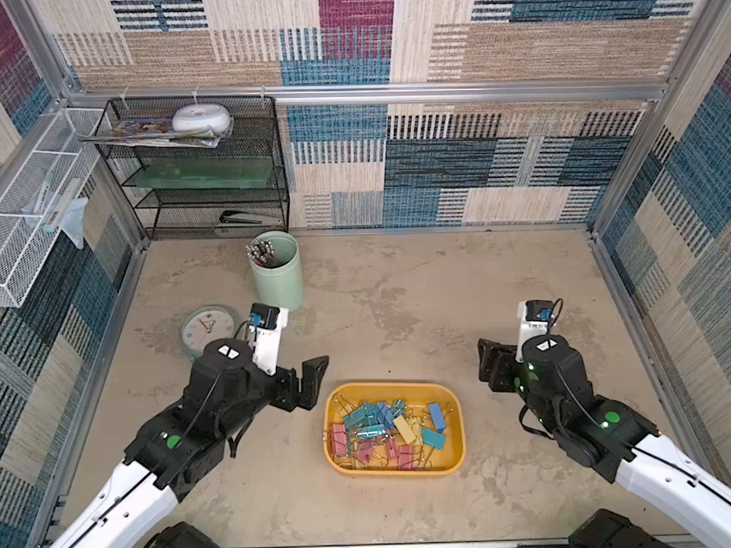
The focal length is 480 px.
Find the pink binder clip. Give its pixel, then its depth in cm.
(340, 436), 86.6 cm
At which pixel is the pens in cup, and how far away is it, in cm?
(261, 252), 95.5 cm
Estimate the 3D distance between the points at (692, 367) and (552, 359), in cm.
56.4
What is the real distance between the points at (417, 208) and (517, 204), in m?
0.254
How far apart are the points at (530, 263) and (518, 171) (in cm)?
22.3
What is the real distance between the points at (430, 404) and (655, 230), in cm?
62.7
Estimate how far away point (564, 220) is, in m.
1.263
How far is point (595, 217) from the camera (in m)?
1.242
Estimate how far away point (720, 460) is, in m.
0.879
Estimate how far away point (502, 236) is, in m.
1.227
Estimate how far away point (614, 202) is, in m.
1.190
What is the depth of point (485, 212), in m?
1.235
